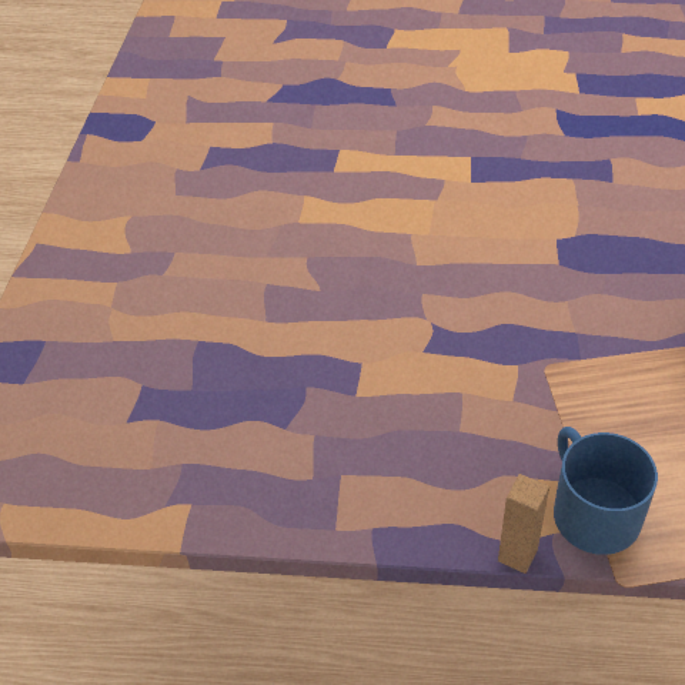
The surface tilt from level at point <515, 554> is 90 deg.
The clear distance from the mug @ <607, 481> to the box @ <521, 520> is 3 cm.
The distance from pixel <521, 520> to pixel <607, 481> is 15 cm.
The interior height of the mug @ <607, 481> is 7 cm.
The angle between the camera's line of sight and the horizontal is 48 deg.
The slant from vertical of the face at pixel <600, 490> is 90 deg.
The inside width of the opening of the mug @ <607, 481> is 8 cm.
